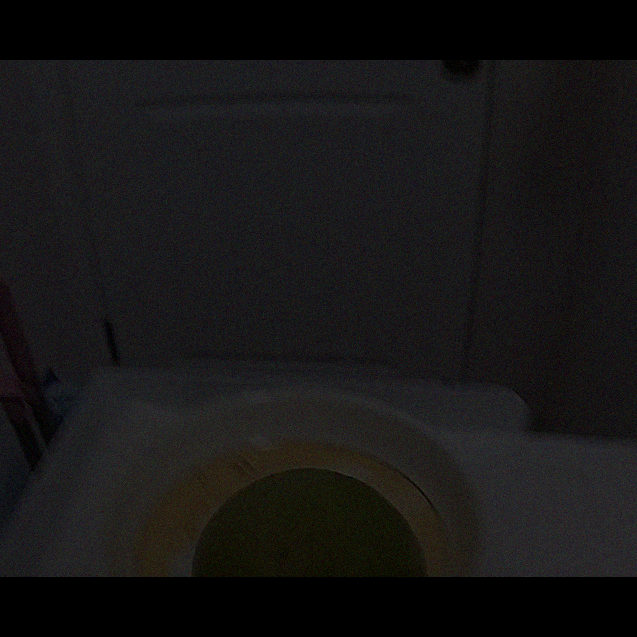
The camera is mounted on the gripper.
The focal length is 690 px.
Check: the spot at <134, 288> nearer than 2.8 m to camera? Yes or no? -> yes
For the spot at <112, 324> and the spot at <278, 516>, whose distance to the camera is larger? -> Given the spot at <112, 324> and the spot at <278, 516>, the farther one from the lens is the spot at <112, 324>.
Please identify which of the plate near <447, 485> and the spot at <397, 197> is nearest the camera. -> Between the plate near <447, 485> and the spot at <397, 197>, the one closer to the camera is the plate near <447, 485>.
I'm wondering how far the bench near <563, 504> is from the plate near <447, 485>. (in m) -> The distance from the plate near <447, 485> to the bench near <563, 504> is 0.08 m.
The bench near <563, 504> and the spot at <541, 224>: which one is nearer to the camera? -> Depth-wise, of the bench near <563, 504> and the spot at <541, 224>, the nearer is the bench near <563, 504>.
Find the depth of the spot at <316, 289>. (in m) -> The spot at <316, 289> has a depth from the camera of 1.38 m.
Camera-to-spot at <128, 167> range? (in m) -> The distance between the lens and the spot at <128, 167> is 1.28 m.
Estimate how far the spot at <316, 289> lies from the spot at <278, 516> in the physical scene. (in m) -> The spot at <316, 289> lies at a distance from the spot at <278, 516> of about 1.25 m.
